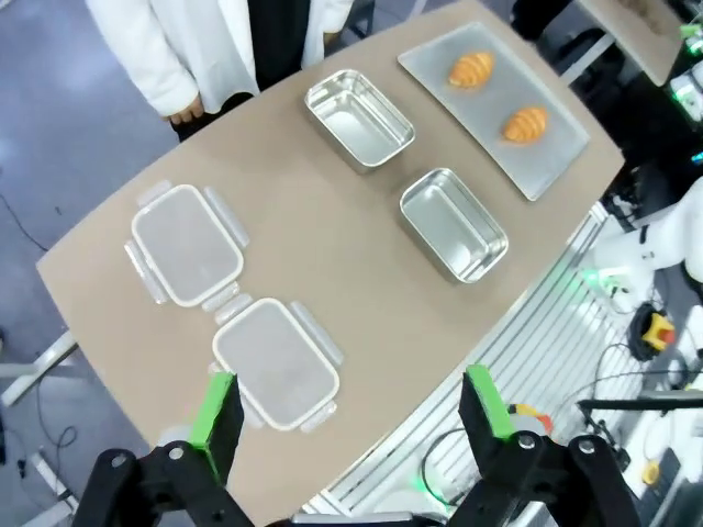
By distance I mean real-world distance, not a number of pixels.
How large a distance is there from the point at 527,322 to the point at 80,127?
1.98m

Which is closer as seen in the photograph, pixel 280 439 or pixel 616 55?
pixel 280 439

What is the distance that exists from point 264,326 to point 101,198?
1343 mm

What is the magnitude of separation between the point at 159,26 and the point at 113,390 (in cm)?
59.2

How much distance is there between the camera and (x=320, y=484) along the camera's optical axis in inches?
21.94

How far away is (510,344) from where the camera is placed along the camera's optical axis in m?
0.82

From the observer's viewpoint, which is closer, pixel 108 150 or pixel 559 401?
pixel 559 401

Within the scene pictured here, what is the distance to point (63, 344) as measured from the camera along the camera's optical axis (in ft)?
4.17

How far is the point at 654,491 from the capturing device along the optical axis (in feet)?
2.43

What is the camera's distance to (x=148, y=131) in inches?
61.76

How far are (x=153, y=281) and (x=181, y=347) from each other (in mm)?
114

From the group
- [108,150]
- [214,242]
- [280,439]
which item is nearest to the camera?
[280,439]

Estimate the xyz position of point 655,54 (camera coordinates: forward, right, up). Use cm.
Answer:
(123.3, 138.5, 98.1)

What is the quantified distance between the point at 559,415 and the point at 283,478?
0.65 metres

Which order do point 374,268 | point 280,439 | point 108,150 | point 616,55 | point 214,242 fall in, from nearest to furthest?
point 280,439, point 214,242, point 374,268, point 108,150, point 616,55

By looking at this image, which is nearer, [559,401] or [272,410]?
[272,410]

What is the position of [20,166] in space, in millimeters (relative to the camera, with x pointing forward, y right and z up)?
(1405, -1605, 501)

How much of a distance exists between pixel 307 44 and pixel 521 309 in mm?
771

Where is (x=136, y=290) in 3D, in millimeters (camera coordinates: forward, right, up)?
(570, -340, -33)

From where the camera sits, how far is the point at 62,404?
1251 mm

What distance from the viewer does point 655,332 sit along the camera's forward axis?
0.85 metres

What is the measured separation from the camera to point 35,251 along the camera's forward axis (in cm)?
135.6

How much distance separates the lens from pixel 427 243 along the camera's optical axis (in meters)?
0.62
